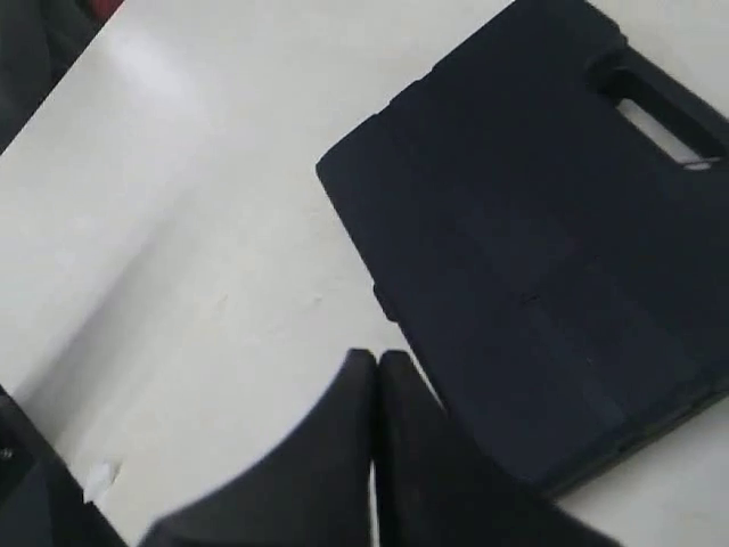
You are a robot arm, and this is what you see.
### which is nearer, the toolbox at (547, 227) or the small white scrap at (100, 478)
The toolbox

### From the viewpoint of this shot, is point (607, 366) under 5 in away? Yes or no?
No

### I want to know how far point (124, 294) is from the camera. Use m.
Around 0.520 m

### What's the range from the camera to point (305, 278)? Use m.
Around 0.440 m

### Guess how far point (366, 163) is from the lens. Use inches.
Around 15.6 in

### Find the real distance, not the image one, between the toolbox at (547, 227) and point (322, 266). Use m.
Around 0.183 m

